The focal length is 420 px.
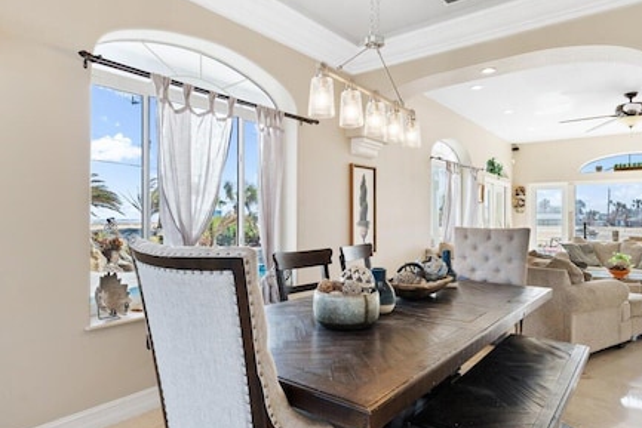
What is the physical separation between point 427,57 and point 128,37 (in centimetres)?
244

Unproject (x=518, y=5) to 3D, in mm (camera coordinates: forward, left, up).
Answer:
(3169, -1451, 1545)

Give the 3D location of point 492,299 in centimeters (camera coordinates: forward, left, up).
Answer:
(239, -96, -48)

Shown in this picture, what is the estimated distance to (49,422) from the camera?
84.9 inches

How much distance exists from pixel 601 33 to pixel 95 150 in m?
3.54

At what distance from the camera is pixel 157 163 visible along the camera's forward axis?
2681 millimetres

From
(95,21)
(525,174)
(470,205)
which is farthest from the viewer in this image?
(525,174)

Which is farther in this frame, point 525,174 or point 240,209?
point 525,174

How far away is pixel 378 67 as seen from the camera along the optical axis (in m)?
4.05

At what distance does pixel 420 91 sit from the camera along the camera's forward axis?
4063mm

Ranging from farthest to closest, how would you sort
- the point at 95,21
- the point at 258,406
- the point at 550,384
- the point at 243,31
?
the point at 243,31
the point at 95,21
the point at 550,384
the point at 258,406

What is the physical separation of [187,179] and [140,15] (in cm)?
103

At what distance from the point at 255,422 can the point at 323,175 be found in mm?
2963

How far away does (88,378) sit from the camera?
2.32 meters

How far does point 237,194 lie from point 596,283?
321 cm

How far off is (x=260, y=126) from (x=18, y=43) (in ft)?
5.30

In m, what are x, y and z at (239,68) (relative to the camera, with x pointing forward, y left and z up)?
(3.35, 0.66, 1.16)

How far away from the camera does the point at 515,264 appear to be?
3.05 metres

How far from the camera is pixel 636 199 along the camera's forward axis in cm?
874

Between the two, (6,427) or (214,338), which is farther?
(6,427)

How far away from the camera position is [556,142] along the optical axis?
9.32m

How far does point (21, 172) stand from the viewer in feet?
6.71

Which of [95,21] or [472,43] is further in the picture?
[472,43]
